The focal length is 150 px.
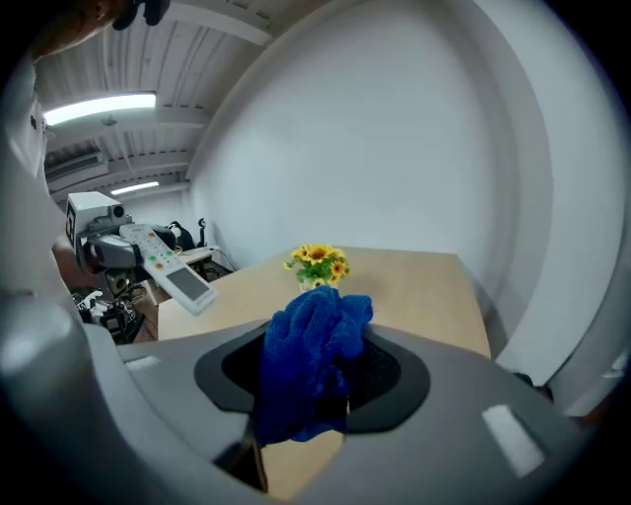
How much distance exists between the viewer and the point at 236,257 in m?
2.075

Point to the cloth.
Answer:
(312,368)

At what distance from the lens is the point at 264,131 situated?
102.1cm

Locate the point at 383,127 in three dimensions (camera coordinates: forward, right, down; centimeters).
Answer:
(57.7, 33.3, -59.8)

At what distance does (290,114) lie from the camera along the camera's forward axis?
836 millimetres

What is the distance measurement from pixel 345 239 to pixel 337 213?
166mm

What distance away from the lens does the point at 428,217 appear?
59.4 cm

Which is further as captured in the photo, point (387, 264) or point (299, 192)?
point (299, 192)

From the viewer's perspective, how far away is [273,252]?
1.430 metres

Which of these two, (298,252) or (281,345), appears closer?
(281,345)

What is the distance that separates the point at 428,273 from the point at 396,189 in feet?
1.400

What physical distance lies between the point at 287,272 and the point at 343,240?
0.435 metres

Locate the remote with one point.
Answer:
(171, 266)

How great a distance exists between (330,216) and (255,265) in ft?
1.779

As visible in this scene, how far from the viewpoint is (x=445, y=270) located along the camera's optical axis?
1.449ft

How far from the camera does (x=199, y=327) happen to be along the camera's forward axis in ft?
1.082

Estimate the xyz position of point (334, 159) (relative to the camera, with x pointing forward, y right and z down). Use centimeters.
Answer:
(78.4, 11.2, -52.0)

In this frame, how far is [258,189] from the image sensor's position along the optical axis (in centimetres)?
128.3

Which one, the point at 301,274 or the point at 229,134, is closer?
the point at 301,274
